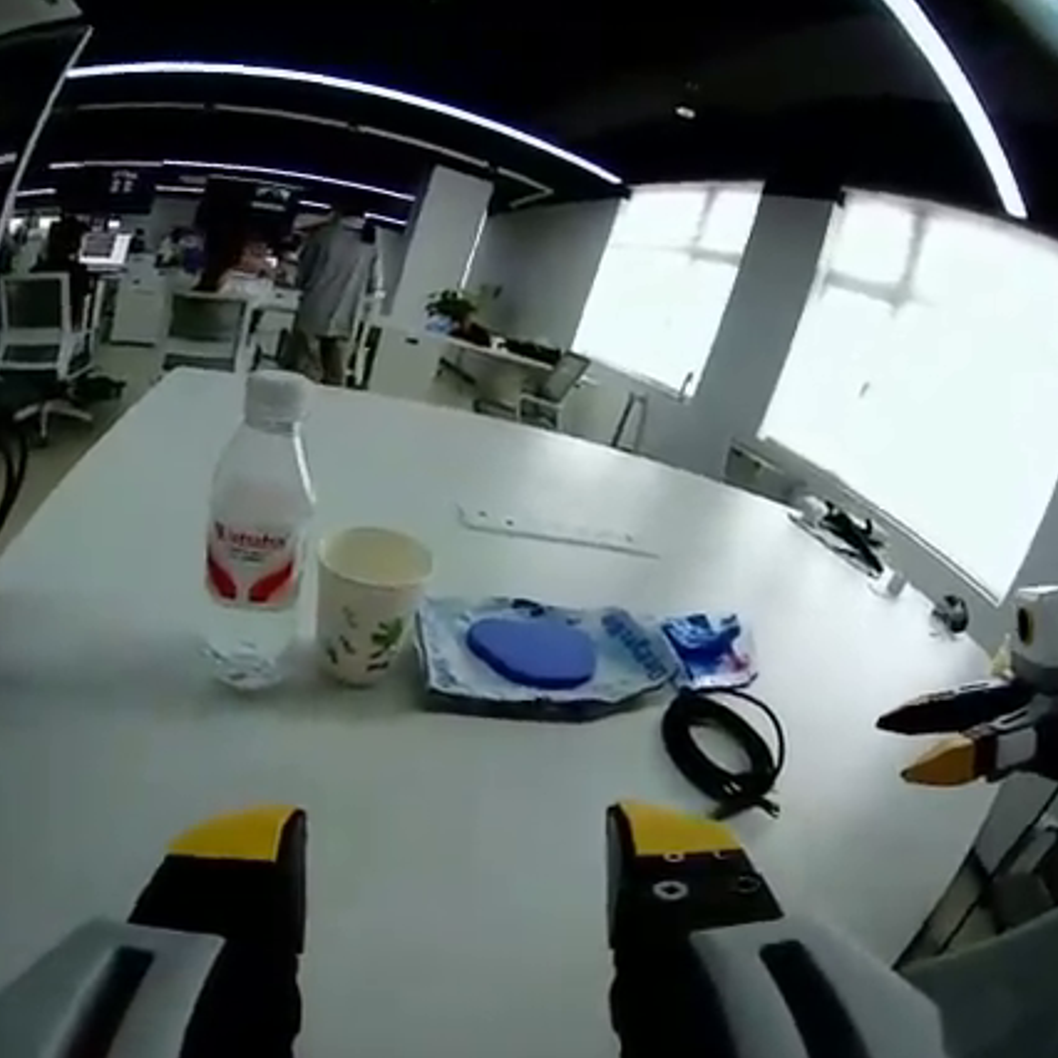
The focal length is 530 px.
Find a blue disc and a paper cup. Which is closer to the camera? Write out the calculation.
Blue disc: pixel (545, 654), depth ≈ 38.5 cm
Paper cup: pixel (373, 622), depth ≈ 28.7 cm
Depths: 28.7 < 38.5
Answer: paper cup
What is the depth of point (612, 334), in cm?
397.0
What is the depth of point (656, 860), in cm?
8.3
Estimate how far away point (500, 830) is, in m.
0.256
